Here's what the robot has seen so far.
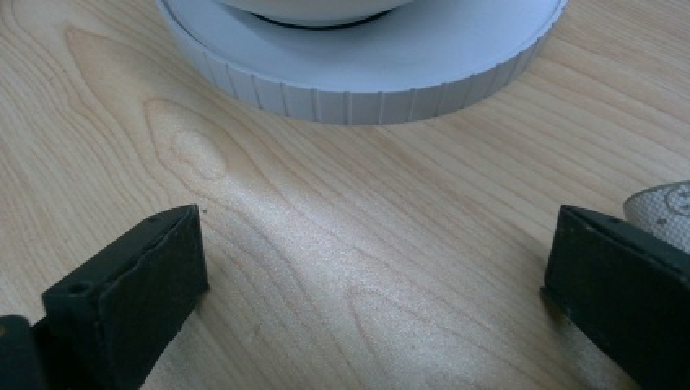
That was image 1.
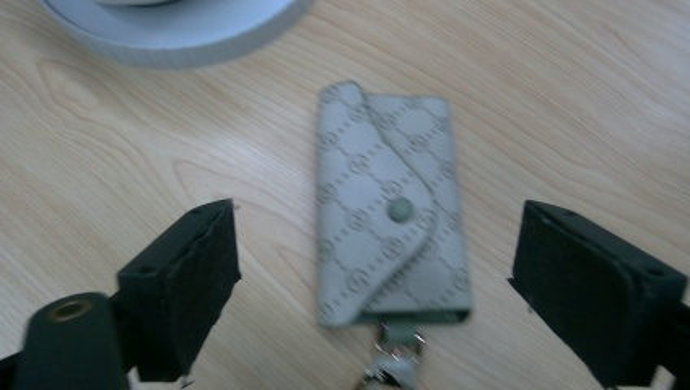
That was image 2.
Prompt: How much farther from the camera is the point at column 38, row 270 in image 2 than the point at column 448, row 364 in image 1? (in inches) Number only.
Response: 2.6

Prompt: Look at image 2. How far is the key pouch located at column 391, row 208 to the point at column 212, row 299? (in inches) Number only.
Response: 3.1

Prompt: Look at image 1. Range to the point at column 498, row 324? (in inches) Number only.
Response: 3.5

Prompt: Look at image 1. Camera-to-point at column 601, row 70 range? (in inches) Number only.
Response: 5.1

